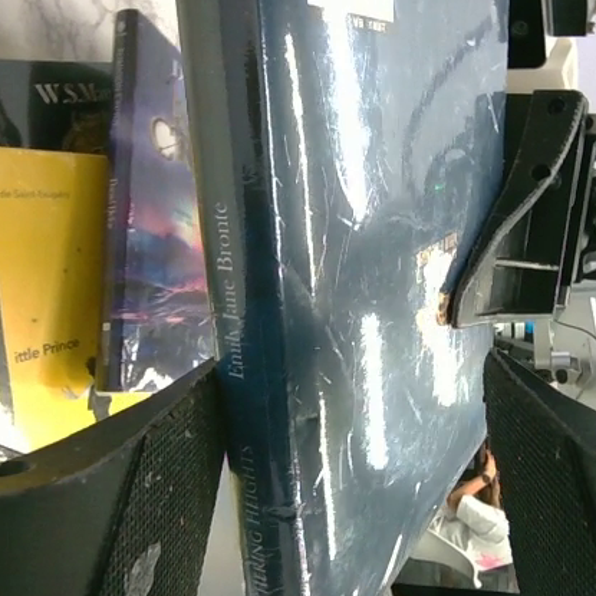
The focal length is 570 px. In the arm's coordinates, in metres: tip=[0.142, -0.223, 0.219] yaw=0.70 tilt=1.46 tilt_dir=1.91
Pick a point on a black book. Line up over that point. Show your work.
Black book: at (26, 104)
Going straight down, the gripper lands at: (354, 348)
Gap right in the image: about 0.045 m (measured parallel to the ground, though from here the point appears left of the landing spot)
Gap up in the image: about 0.148 m
Image right, in the arm's axes = (cos(yaw), sin(yaw)) = (cos(0.70), sin(0.70)) = (0.765, 0.644)
Image up, in the arm's axes = (-sin(yaw), cos(yaw)) = (-0.644, 0.765)
Move = gap right * image right + gap up * image up = 0.045 * (0.765, 0.644) + 0.148 * (-0.644, 0.765) = (-0.061, 0.142) m
New position = tip + move = (0.142, -0.223) + (-0.061, 0.142) = (0.081, -0.081) m
Length of the move = sqrt((-0.061)^2 + 0.142^2) = 0.155 m
Lined up before moving (within 0.02 m)? 0.155 >= 0.02, so no
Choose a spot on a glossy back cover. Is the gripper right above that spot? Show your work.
Glossy back cover: at (345, 59)
Going straight down, the gripper lands at: (354, 348)
Gap right in the image: about -0.049 m
Gap up in the image: about 0.050 m
Image right, in the arm's axes = (cos(yaw), sin(yaw)) = (cos(0.70), sin(0.70)) = (0.765, 0.644)
Image up, in the arm's axes = (-sin(yaw), cos(yaw)) = (-0.644, 0.765)
Move = gap right * image right + gap up * image up = -0.049 * (0.765, 0.644) + 0.050 * (-0.644, 0.765) = (-0.070, 0.007) m
New position = tip + move = (0.142, -0.223) + (-0.070, 0.007) = (0.072, -0.216) m
Length of the move = sqrt((-0.070)^2 + 0.007^2) = 0.070 m
Lined up (within 0.02 m)? 0.070 >= 0.02, so no
